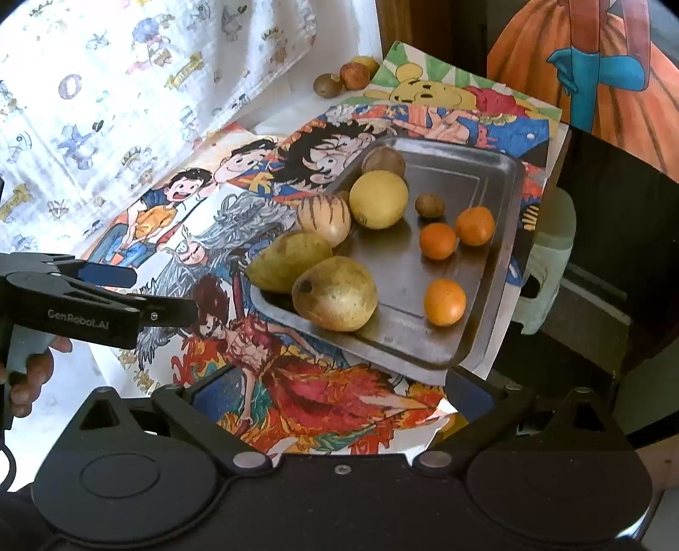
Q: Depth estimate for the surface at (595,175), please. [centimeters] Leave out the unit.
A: 59.5
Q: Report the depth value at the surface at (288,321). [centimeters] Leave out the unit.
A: 24.4
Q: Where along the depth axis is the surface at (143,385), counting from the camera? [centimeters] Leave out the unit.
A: 22.6
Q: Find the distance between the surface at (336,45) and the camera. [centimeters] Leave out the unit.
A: 52.1
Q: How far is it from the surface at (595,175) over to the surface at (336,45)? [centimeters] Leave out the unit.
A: 71.5
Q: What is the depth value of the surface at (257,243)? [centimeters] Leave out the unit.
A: 31.0
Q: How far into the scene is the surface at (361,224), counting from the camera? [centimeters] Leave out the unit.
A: 29.5
